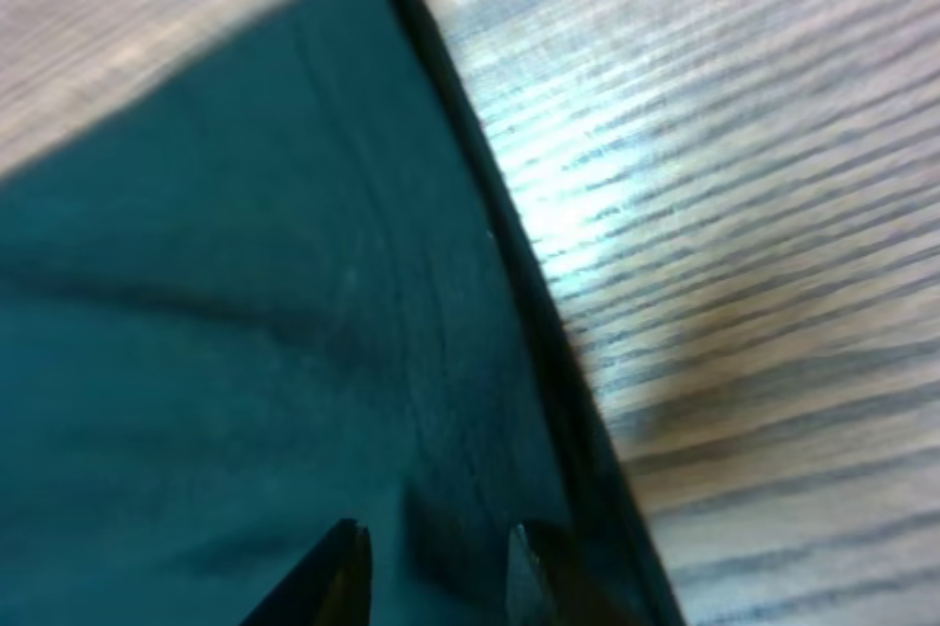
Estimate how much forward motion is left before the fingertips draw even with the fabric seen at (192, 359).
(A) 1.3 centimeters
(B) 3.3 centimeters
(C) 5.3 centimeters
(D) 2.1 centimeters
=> (C) 5.3 centimeters
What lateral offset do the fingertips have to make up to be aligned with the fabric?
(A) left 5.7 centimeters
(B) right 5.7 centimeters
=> (A) left 5.7 centimeters
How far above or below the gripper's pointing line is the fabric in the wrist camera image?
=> Up 0.7 centimeters
